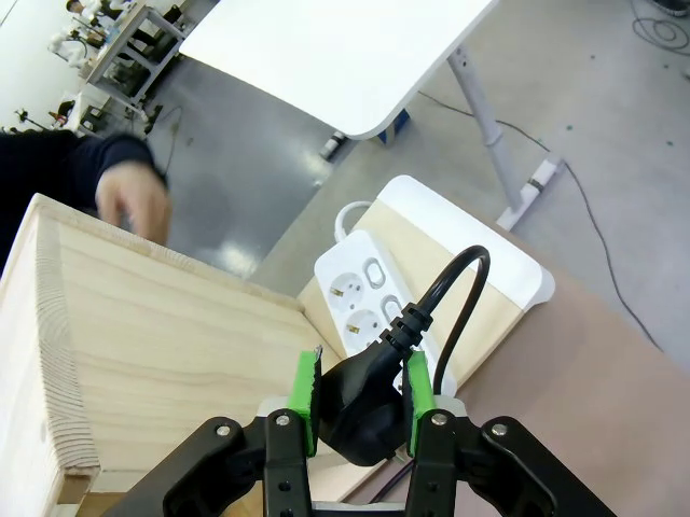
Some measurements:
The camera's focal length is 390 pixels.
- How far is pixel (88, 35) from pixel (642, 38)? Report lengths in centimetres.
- 542.1 cm
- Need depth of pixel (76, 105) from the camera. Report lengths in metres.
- 2.596 m
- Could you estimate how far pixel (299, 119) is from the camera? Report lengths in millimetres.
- 2326 mm
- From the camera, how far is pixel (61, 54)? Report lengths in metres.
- 3.338 m
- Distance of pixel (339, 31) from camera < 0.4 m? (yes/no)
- no
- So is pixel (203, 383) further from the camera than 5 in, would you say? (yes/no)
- yes
